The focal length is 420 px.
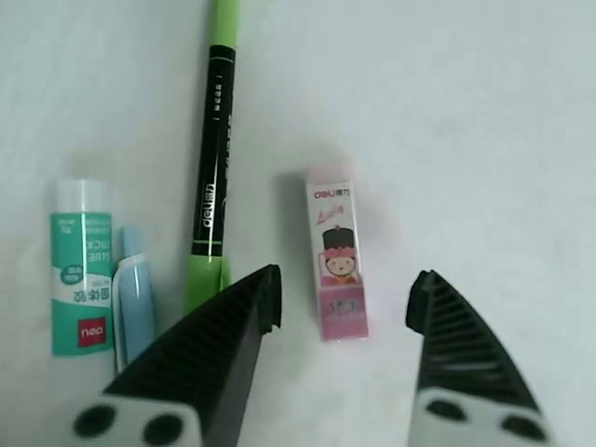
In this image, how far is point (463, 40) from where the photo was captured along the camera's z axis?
0.188 m

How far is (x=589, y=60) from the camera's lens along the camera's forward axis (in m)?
0.181

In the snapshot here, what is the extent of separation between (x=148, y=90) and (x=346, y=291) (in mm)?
132

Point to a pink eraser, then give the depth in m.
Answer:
(337, 262), 0.164 m

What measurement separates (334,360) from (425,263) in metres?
0.057

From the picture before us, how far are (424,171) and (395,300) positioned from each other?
0.057 metres

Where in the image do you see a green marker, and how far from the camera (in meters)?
(212, 178), 0.178 meters

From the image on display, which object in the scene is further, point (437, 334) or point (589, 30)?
point (589, 30)

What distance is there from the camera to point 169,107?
0.199m

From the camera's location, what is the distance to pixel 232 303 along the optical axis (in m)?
0.118

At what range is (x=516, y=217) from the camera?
0.584 feet

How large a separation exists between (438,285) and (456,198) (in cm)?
6.9

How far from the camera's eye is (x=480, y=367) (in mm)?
90

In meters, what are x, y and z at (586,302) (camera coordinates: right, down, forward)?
(0.119, 0.034, 0.172)

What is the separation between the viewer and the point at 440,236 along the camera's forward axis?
181 mm

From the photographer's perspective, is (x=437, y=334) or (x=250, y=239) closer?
(x=437, y=334)

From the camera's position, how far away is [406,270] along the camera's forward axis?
0.181m

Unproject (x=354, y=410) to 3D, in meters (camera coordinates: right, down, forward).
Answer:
(0.025, 0.080, 0.177)
